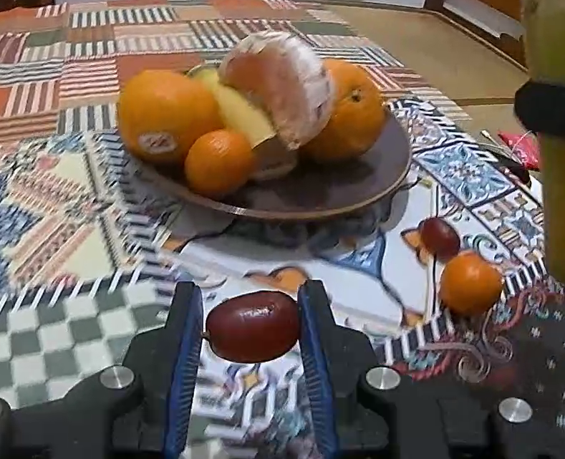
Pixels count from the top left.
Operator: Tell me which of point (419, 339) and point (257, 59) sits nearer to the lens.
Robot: point (419, 339)
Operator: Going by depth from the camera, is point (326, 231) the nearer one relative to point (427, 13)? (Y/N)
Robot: Y
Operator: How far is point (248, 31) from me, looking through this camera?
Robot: about 100.8 cm
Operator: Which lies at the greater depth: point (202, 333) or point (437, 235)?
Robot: point (437, 235)
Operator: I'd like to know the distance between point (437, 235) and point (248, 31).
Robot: about 92.1 cm
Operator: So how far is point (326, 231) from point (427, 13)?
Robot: about 164.0 cm
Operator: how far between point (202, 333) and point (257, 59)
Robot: about 18.5 cm
